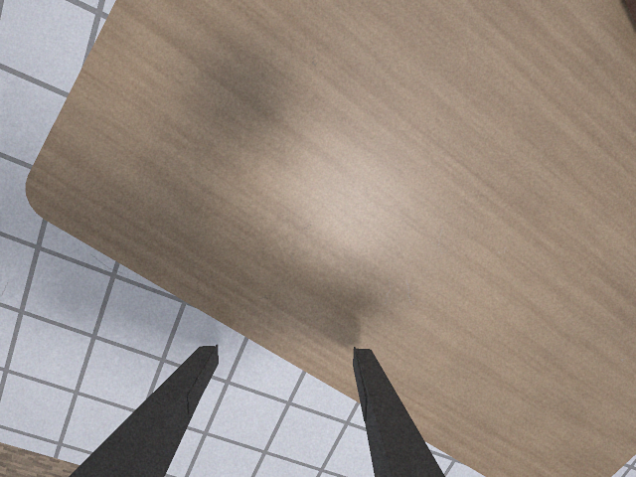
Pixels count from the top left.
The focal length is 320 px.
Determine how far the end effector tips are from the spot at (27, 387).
approximately 11.6 centimeters

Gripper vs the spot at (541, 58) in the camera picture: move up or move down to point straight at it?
up

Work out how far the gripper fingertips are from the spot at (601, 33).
approximately 16.8 centimeters

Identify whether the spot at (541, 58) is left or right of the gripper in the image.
right

